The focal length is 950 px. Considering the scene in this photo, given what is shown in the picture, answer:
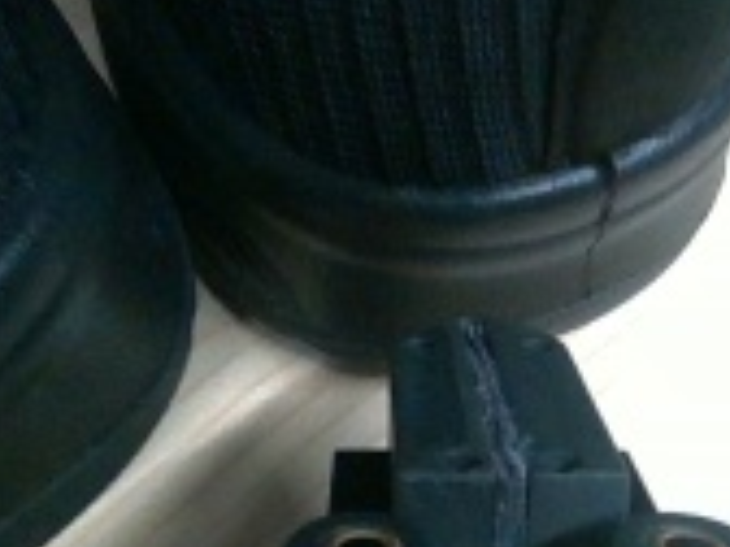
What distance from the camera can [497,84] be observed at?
9.6cm

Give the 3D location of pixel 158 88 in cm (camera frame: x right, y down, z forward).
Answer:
(-2.3, -2.0, 10.9)

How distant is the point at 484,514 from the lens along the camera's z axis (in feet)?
0.248

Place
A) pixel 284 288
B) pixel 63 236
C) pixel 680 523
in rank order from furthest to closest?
pixel 284 288, pixel 63 236, pixel 680 523

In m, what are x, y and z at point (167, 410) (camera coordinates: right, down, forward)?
(-0.027, 0.019, 0.127)

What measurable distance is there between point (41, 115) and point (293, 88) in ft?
0.083

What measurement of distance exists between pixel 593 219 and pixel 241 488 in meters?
0.059

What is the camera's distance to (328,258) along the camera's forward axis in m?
0.110

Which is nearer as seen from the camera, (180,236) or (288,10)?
(288,10)

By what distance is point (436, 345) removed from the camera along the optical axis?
0.094 metres

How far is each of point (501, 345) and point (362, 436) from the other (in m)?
0.043

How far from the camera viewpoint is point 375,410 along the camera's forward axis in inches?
5.25

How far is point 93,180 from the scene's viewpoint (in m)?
0.102

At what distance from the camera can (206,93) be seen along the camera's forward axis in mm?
106

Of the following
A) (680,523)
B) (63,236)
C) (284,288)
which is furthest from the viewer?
(284,288)

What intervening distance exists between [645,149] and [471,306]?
0.026m

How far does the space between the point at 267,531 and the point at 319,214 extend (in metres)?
0.045

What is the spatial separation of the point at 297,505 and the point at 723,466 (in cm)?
6.1

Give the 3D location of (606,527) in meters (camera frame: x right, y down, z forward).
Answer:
(0.020, 0.021, 0.075)

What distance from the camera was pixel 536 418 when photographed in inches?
3.25

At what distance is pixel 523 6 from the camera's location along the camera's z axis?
0.299 feet

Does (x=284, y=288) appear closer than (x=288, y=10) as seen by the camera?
No

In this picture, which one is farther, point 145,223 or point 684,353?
point 684,353
